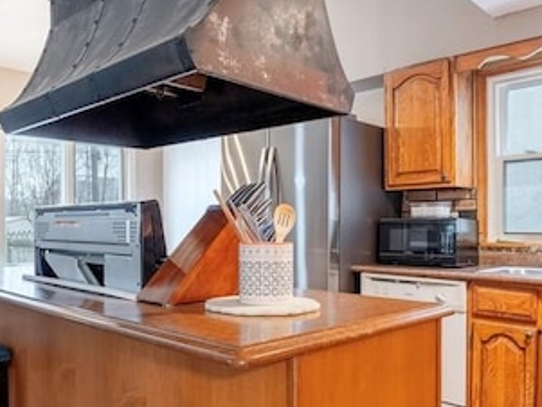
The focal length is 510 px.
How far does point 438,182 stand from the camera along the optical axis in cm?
324

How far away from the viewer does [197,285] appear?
1477 mm

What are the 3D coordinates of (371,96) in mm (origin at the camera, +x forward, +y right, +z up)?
(3840, 733, 778)

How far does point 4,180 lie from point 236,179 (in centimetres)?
215

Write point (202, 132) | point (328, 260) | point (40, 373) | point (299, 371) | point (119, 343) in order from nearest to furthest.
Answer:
point (299, 371), point (119, 343), point (40, 373), point (202, 132), point (328, 260)

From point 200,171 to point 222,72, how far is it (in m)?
3.45

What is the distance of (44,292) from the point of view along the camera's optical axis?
1703 mm

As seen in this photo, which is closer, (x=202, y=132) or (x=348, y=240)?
(x=202, y=132)

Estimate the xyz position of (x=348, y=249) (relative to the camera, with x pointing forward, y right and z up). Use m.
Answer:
(3.11, 0.46, -0.29)

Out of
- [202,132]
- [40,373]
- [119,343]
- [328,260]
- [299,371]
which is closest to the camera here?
[299,371]

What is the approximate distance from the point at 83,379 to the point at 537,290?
2109 millimetres

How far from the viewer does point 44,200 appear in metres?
4.57

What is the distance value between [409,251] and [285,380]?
7.58 feet

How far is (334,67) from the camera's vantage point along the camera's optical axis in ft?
5.78

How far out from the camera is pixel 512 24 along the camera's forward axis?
3086 millimetres

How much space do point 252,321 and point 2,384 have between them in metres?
1.22

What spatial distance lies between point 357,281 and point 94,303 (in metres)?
1.97

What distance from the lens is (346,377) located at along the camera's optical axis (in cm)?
116

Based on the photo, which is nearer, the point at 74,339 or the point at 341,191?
the point at 74,339

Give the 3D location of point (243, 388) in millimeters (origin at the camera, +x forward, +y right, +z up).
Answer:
(1057, -59, -390)

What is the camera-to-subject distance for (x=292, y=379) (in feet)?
3.34

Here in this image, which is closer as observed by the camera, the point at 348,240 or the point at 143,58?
the point at 143,58

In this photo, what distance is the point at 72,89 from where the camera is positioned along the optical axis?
175 cm
